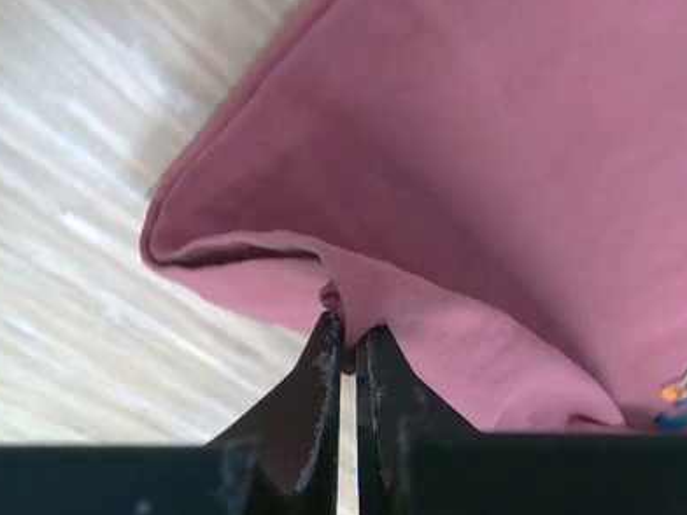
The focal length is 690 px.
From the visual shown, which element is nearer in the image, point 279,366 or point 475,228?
point 475,228

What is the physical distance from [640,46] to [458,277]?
99 millimetres

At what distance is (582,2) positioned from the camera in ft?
0.649

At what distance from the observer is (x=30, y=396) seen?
0.809ft

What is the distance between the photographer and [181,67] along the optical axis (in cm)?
18.8

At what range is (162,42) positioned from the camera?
183mm

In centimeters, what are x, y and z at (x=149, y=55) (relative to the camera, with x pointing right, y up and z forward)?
(-5.1, 5.4, 18.4)

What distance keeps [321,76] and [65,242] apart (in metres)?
0.093

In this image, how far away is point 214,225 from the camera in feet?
0.712

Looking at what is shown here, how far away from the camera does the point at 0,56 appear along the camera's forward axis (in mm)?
177

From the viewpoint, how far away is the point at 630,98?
22.1cm

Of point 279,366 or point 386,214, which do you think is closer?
point 386,214

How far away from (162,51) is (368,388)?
12.2cm

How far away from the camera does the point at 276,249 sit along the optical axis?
0.212 m

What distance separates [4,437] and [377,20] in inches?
7.83

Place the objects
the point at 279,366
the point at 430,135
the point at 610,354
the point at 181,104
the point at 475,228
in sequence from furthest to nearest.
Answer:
the point at 610,354 > the point at 279,366 > the point at 475,228 > the point at 430,135 > the point at 181,104

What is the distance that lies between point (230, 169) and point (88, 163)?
4.0cm

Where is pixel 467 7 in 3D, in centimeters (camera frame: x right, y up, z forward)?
(3.5, 7.1, 19.2)

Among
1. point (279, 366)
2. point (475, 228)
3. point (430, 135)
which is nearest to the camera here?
point (430, 135)

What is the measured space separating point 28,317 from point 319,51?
12.7 cm

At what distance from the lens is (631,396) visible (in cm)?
31.3

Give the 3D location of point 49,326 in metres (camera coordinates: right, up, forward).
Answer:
(-0.097, -0.023, 0.230)

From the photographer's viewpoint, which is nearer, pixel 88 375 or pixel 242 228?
pixel 242 228
